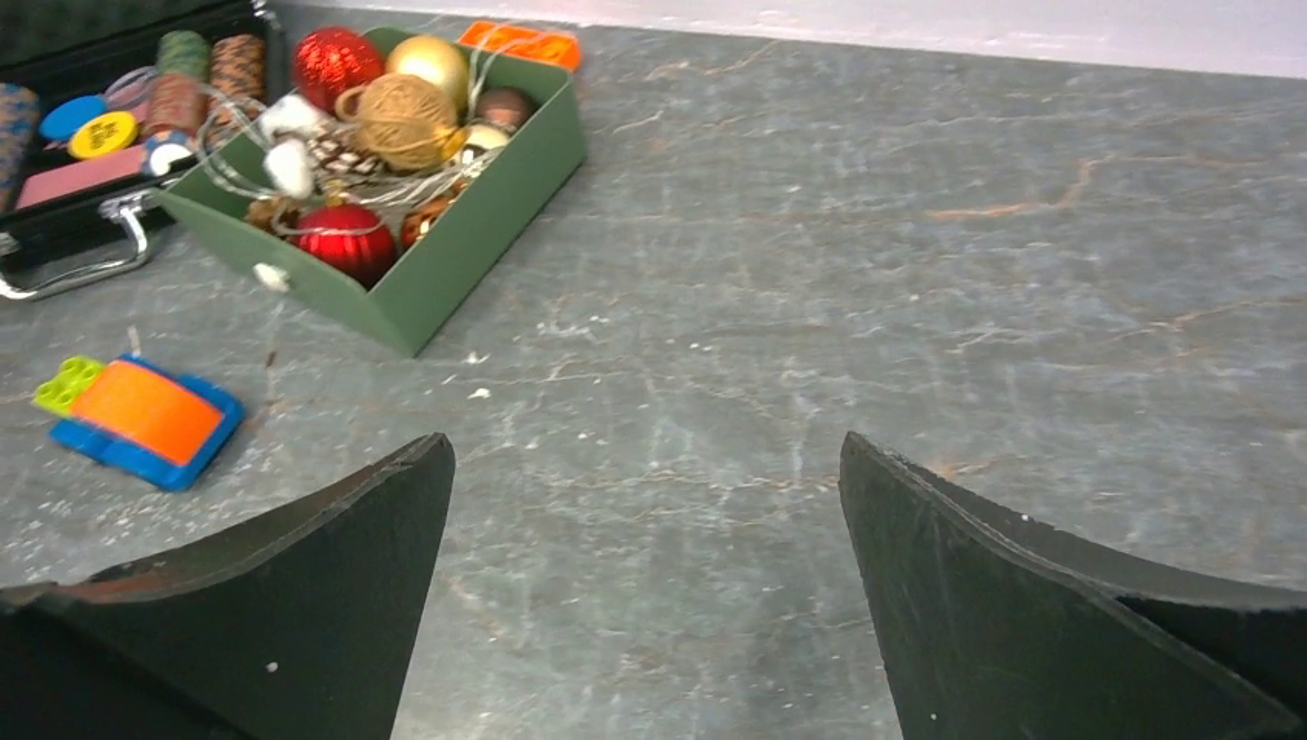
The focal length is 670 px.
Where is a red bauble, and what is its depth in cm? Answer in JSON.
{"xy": [338, 62], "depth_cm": 41.5}
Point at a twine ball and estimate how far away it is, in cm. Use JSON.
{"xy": [401, 108], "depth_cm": 38.4}
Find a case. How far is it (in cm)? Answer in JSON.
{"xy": [79, 42], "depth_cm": 56.1}
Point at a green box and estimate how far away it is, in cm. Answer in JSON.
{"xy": [396, 312], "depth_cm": 34.9}
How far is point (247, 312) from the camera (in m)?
0.418
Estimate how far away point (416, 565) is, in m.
0.127
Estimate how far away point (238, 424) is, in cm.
37.1
